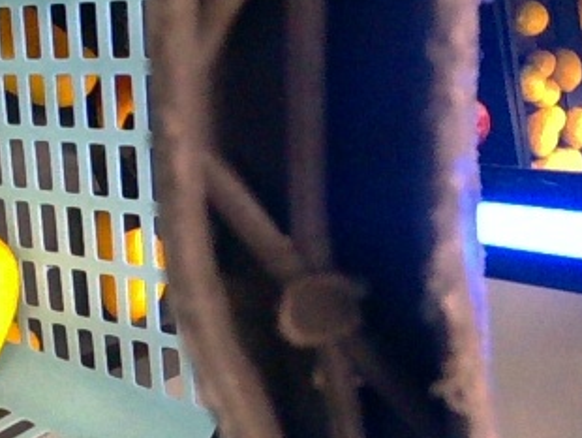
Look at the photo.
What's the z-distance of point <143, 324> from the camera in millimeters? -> The depth is 301 millimeters.
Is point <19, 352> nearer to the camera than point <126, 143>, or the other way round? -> Point <126, 143> is nearer.
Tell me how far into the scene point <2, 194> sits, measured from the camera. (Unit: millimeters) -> I'd say 316 millimeters.
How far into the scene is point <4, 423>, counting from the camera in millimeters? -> Around 302 millimeters.
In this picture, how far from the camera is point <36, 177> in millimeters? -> 305 millimeters.
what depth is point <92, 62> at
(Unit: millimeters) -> About 279 millimeters.
